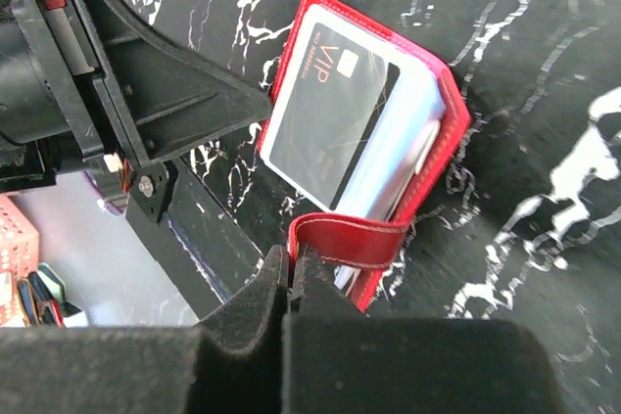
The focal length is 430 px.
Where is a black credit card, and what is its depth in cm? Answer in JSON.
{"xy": [346, 77], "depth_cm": 20.8}
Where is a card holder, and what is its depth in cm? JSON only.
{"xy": [358, 243], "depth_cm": 16.1}
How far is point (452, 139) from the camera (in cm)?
18.1
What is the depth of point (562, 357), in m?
0.187
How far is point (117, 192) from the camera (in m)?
0.445
